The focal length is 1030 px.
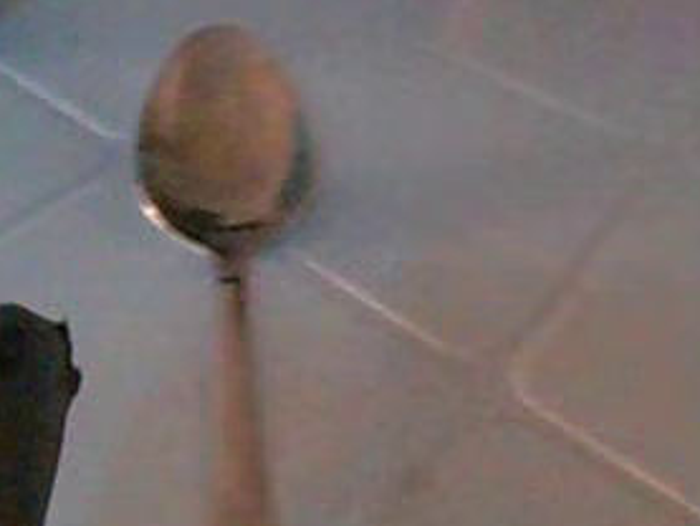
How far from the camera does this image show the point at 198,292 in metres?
0.20

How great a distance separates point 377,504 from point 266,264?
66 millimetres

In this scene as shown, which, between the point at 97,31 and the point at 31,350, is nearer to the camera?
the point at 31,350

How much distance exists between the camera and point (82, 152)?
243 mm

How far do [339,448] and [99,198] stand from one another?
0.09 metres

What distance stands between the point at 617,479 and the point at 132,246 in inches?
4.26

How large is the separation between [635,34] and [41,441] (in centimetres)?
29.0

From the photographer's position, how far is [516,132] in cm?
27.3

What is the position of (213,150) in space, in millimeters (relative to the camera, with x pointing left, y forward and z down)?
(30, 226, -25)

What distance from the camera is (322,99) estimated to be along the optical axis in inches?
10.91

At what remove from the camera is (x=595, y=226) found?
24.1 cm

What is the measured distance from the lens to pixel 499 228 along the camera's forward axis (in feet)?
0.77

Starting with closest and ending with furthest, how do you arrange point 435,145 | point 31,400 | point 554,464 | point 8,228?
point 31,400
point 554,464
point 8,228
point 435,145

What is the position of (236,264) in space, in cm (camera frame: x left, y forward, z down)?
(2.4, 21.4, 0.0)

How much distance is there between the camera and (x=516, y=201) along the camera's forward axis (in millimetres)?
246

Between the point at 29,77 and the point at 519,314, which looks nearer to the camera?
the point at 519,314

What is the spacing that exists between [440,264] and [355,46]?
10.8 centimetres

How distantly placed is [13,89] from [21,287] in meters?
0.08

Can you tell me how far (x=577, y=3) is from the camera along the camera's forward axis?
0.35m

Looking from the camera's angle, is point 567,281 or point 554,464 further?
point 567,281

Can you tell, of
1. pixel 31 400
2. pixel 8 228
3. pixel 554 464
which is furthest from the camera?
pixel 8 228

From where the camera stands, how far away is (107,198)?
23.0 centimetres

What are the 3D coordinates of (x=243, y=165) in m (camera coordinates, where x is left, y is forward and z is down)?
(0.024, 0.226, -0.022)
